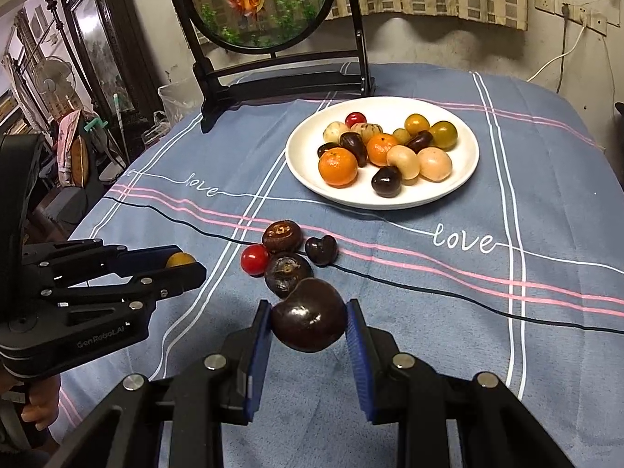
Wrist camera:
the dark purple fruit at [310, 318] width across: 3.1 centimetres
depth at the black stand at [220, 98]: 56.7 centimetres
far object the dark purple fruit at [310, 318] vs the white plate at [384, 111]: the white plate
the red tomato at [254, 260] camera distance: 27.9 centimetres
